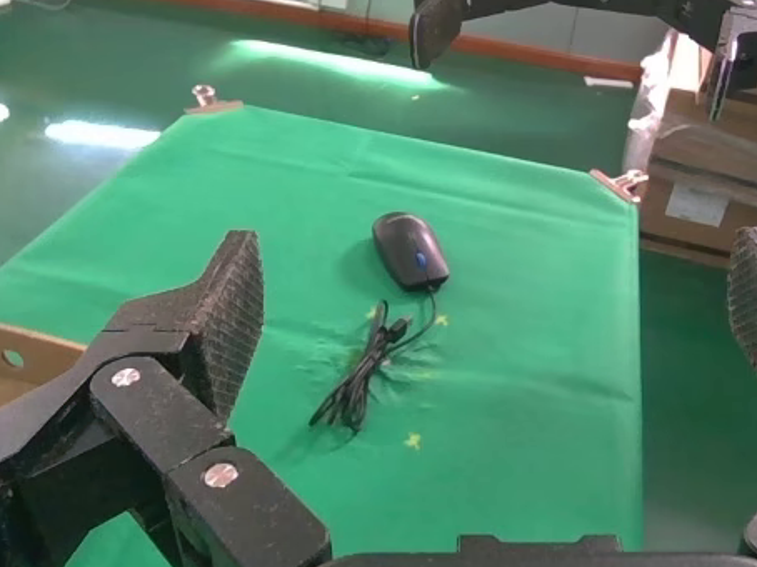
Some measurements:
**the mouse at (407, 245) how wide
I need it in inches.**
approximately 2.3in

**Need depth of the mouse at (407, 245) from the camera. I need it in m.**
approximately 0.713m

